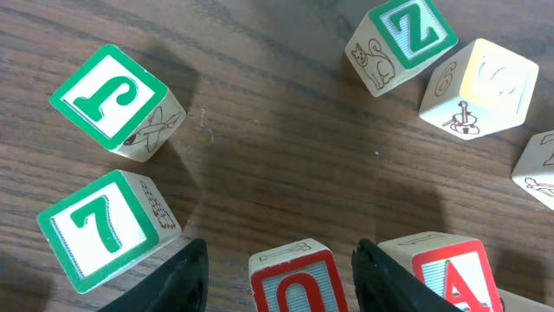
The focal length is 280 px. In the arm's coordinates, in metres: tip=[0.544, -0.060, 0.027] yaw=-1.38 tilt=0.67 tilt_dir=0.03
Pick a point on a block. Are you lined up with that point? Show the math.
Block: at (112, 224)
Where the gripper would land, going straight down: (275, 254)
Gap right in the image ≈ -0.054 m
Gap up in the image ≈ 0.010 m
Image right, in the arm's axes = (cos(yaw), sin(yaw)) = (cos(-1.38), sin(-1.38)) = (0.190, -0.982)
Image up, in the arm's axes = (-sin(yaw), cos(yaw)) = (0.982, 0.190)
Move = gap right * image right + gap up * image up = -0.054 * (0.190, -0.982) + 0.010 * (0.982, 0.190) = (0.000, 0.055) m
Target = tip + move = (0.544, -0.060) + (0.000, 0.055) = (0.544, -0.005) m
Distance to move = sqrt(0.000^2 + 0.055^2) = 0.055 m
Lined up (within 0.02 m)? 0.055 >= 0.02, so no
